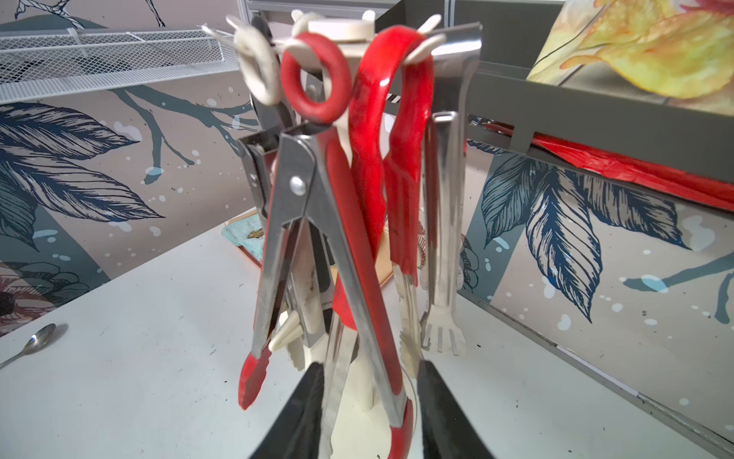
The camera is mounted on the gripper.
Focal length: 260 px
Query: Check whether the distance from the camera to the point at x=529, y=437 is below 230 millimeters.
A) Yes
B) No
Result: B
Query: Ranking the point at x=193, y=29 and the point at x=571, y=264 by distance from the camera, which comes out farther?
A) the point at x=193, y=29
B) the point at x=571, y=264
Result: A
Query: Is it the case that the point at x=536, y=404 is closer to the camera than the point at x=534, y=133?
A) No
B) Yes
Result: A
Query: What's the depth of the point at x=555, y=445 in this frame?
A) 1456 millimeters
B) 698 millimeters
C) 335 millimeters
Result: C
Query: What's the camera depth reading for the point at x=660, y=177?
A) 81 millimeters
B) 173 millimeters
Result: B
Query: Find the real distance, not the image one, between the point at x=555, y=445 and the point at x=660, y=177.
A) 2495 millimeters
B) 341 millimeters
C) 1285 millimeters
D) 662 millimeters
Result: B
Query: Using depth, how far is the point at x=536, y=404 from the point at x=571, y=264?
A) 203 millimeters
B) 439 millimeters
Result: A
